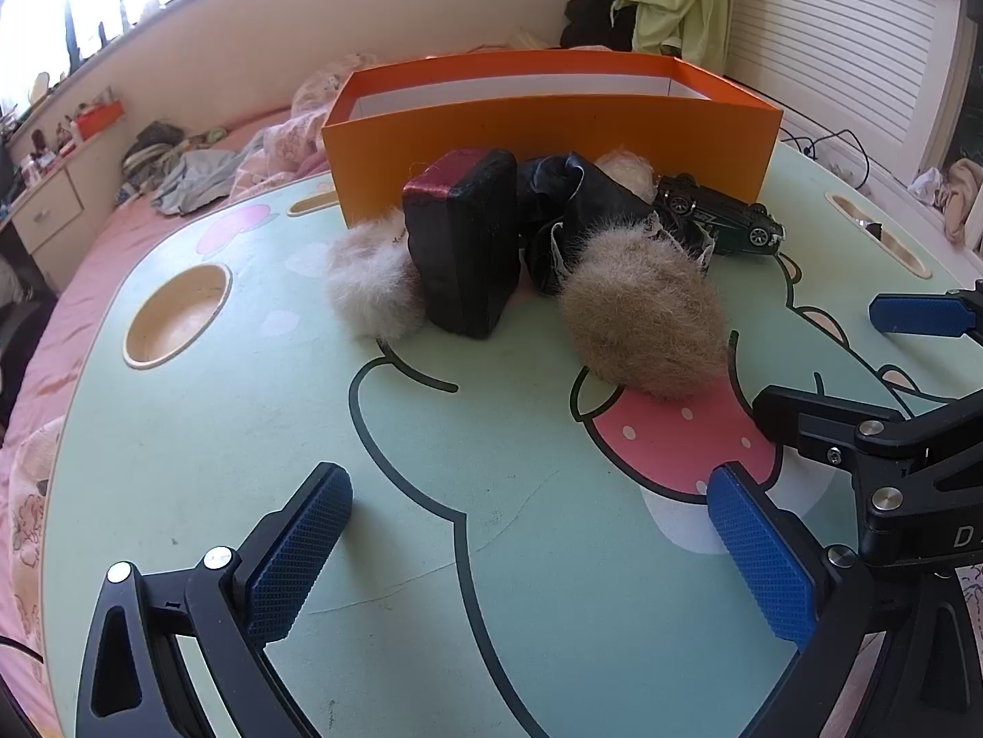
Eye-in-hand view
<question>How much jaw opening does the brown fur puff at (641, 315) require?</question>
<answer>4.6 cm</answer>
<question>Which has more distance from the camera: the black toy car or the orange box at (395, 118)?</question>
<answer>The black toy car</answer>
